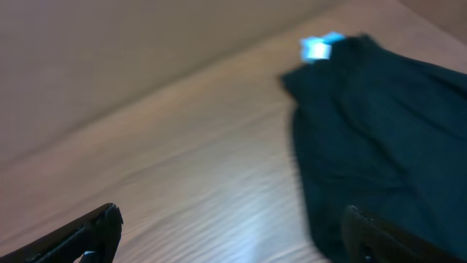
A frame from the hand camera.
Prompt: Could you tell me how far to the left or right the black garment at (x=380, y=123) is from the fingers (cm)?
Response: 22.1 to the right

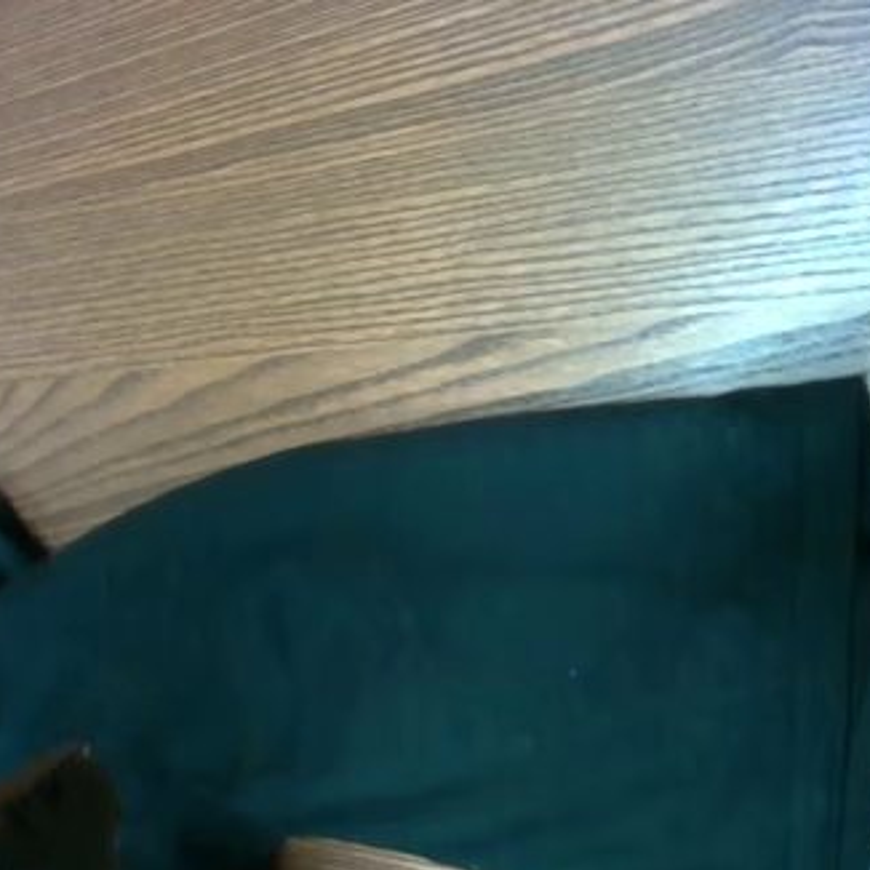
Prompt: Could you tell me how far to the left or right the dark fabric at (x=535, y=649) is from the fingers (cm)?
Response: 0.5 to the right

